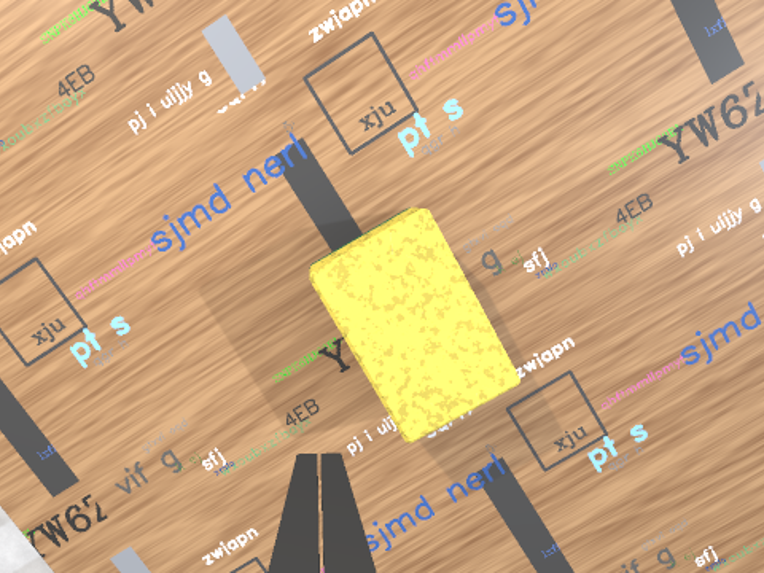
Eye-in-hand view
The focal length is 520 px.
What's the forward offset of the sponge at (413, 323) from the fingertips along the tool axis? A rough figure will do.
10 centimeters
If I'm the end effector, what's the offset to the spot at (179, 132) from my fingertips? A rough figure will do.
left: 7 centimeters, up: 10 centimeters, forward: 14 centimeters
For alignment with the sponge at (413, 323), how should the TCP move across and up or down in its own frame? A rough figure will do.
right: 4 centimeters, up: 1 centimeter
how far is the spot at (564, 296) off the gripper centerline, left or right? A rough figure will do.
right: 13 centimeters
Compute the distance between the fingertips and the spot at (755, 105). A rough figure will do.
28 centimeters
